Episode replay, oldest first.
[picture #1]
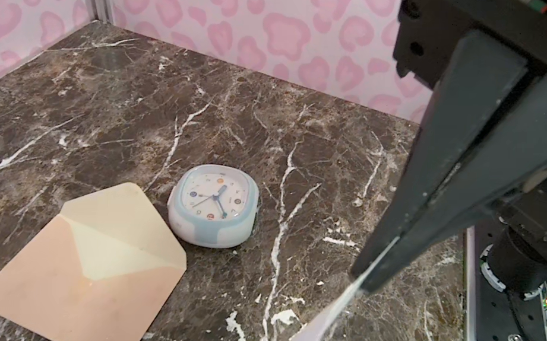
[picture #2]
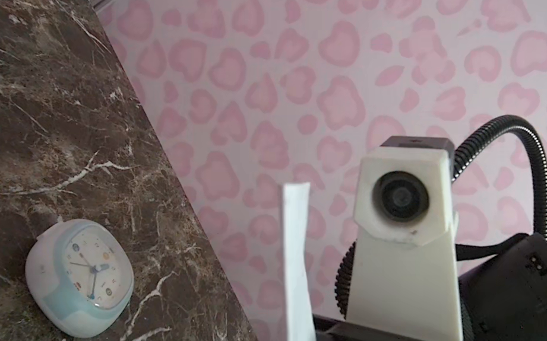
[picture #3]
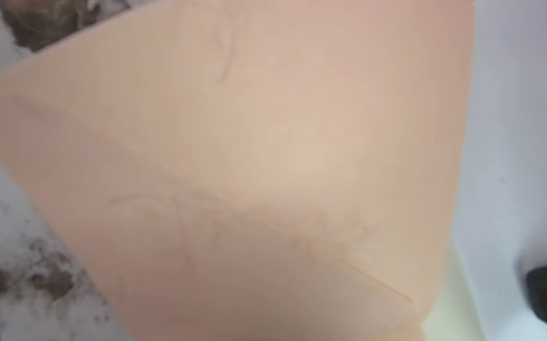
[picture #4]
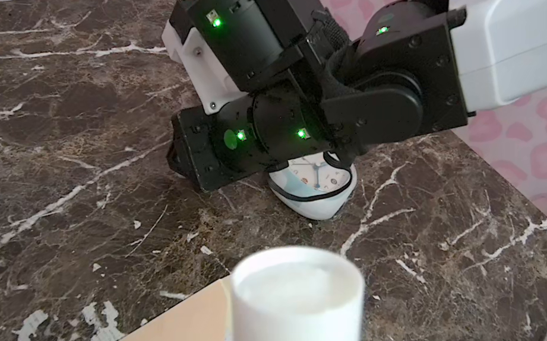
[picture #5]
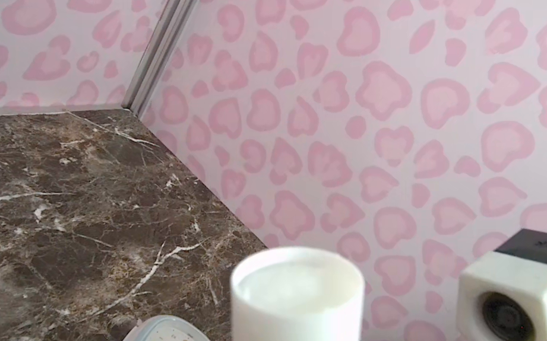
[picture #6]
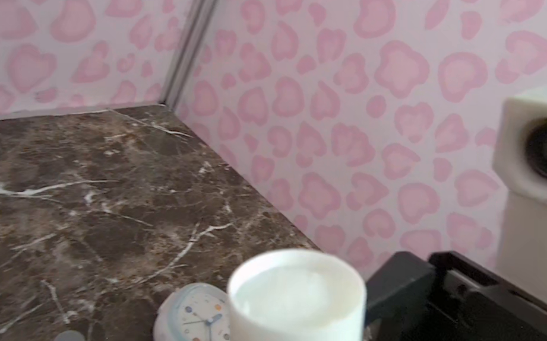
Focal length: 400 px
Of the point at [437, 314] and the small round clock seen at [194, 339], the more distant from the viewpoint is the small round clock seen at [194, 339].
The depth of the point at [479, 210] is 639 mm.
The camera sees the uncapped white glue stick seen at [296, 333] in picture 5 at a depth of 62 mm.
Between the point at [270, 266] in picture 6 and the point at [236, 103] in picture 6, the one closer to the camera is the point at [270, 266] in picture 6.
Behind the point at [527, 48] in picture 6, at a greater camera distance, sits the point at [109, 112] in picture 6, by 145 mm.
